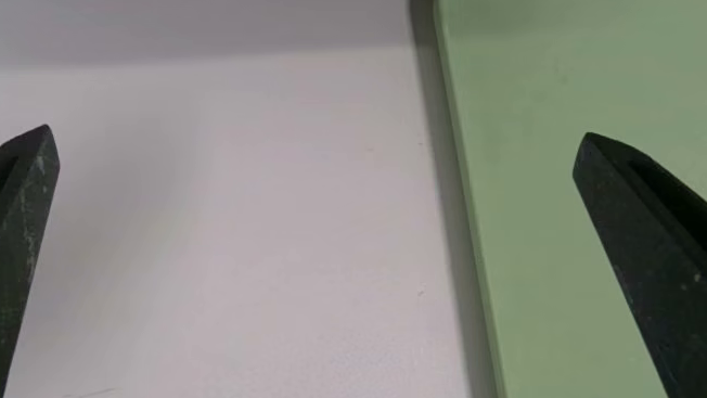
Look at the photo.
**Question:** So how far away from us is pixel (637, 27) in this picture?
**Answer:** About 0.337 meters.

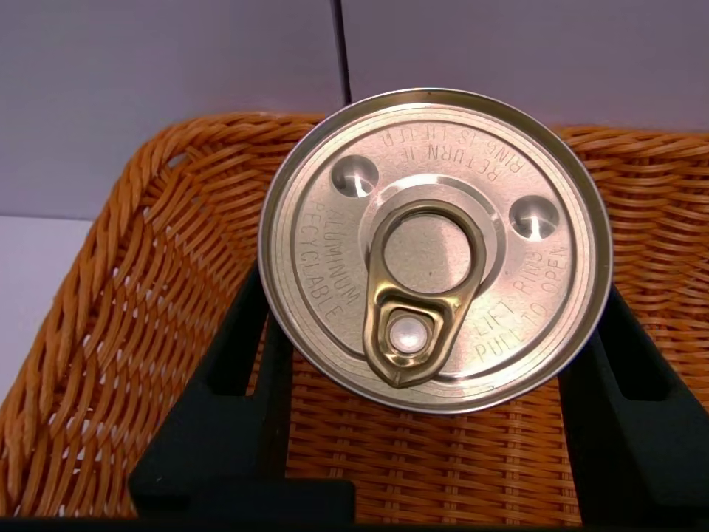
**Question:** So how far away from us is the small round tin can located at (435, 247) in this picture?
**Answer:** About 0.092 meters.

